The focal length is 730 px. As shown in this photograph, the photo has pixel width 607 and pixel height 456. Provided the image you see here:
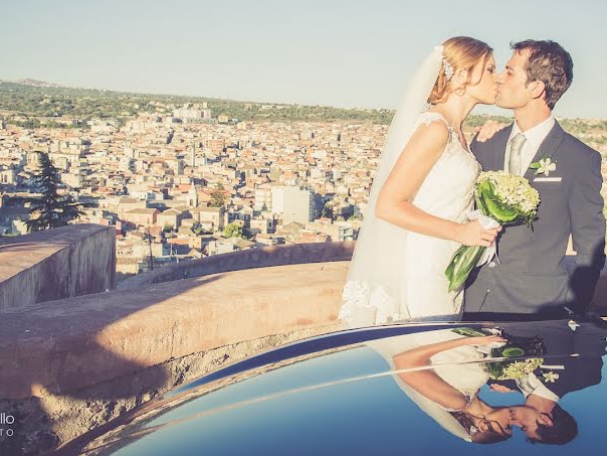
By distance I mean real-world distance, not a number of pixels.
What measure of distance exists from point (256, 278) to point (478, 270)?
0.96 m

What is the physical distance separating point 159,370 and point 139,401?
0.38 ft

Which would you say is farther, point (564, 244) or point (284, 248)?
point (284, 248)

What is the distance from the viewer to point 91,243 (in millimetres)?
4710

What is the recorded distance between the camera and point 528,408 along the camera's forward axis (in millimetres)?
1327

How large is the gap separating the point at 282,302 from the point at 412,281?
58 cm

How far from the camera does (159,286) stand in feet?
9.48

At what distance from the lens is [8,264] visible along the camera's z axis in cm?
341

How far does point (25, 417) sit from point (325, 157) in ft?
239

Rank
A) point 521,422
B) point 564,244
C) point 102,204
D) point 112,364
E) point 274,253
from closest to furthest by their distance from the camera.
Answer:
point 521,422
point 112,364
point 564,244
point 274,253
point 102,204

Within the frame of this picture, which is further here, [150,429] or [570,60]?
[570,60]

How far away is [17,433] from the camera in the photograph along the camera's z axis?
2045mm

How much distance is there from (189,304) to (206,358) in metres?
0.21

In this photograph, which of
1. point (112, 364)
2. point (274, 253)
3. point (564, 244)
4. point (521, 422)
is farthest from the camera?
point (274, 253)

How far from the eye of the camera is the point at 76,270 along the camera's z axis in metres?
4.44

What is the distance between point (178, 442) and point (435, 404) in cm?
48

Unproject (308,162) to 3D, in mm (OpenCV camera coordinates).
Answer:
(468, -6513, 73105)

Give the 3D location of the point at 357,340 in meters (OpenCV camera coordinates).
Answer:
(0.14, 0.29, 1.87)

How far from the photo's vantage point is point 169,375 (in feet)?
7.96

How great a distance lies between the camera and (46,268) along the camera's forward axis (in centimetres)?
377

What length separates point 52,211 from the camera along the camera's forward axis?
2261cm

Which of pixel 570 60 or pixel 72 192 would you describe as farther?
pixel 72 192

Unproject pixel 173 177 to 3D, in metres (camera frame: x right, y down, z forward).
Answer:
(-12.02, -4.65, 68.38)
